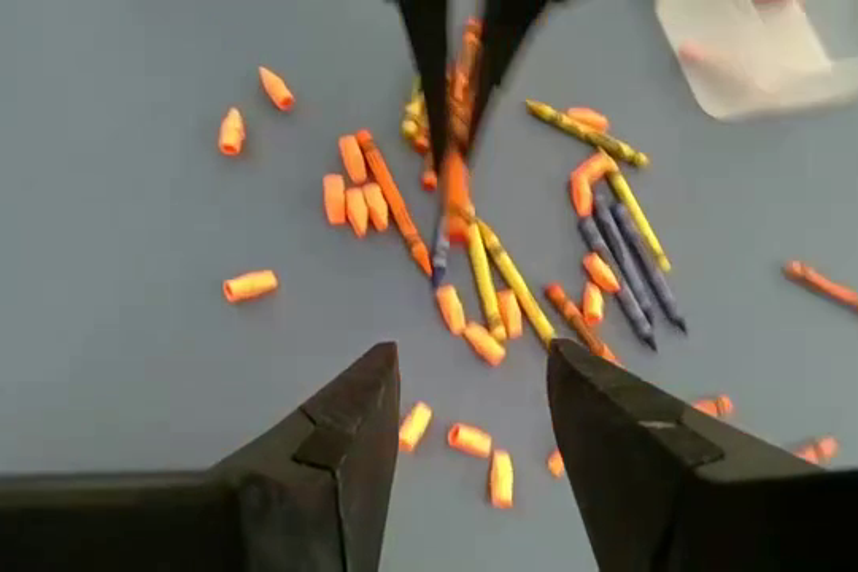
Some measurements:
Q: In the wrist view, how should the gripper be shifted to sit in line with the orange crayon located at (372, 156) (inches)?
A: left by 1.5 inches, up by 0.8 inches
Q: Tell the distance of the fingers tips to the yellow crayon located at (536, 315). Answer in inches.
A: 7.6 inches
Q: How far should I advance the hand so its fingertips are level with the orange crayon located at (372, 156) (inches)?
A: 8.0 inches
